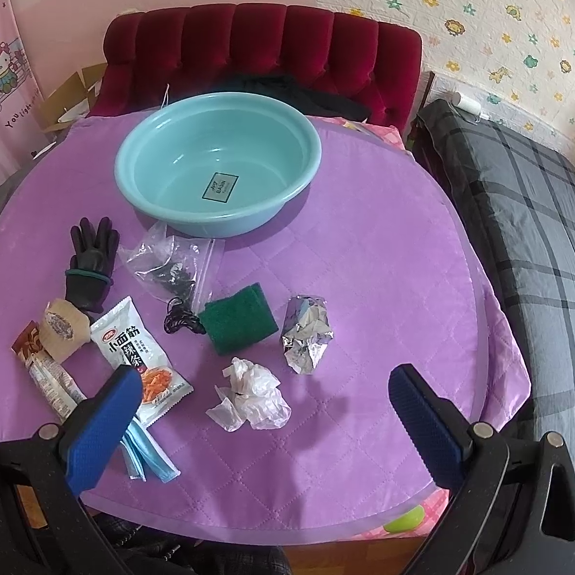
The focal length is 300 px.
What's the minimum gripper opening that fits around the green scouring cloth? 0.074 m
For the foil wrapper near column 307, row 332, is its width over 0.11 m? no
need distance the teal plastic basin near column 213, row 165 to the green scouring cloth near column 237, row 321 0.269 m
